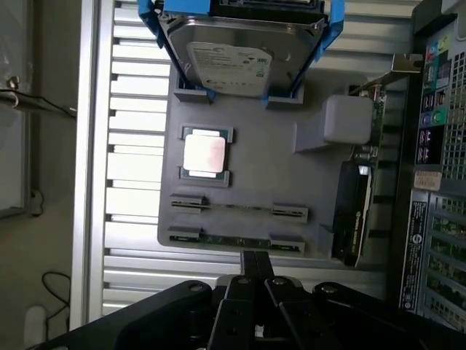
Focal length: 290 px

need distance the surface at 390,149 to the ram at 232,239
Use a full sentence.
The straight-line distance between the surface at 390,149 and the ram at 232,239 is 7.9 in.
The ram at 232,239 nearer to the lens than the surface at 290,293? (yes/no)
No
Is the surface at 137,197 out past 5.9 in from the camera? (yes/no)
Yes
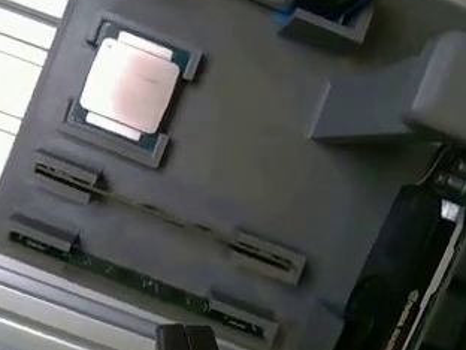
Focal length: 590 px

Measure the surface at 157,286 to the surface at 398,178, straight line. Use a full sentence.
Measured in 3D, the distance from the surface at 157,286 to the surface at 398,178 is 5.4 in.
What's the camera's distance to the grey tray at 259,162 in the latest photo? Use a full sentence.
The estimated depth of the grey tray at 259,162 in the latest photo from the camera is 12.3 in.
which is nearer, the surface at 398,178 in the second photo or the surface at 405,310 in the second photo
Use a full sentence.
Between the surface at 398,178 in the second photo and the surface at 405,310 in the second photo, the lens is nearest to the surface at 405,310 in the second photo.
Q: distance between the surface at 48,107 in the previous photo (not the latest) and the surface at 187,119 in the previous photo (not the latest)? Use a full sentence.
Measured point to point, the surface at 48,107 in the previous photo (not the latest) and the surface at 187,119 in the previous photo (not the latest) are 16.4 in apart.
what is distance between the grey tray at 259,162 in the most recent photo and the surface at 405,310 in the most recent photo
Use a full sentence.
The surface at 405,310 in the most recent photo lies at a distance from the grey tray at 259,162 in the most recent photo of about 4.1 in.
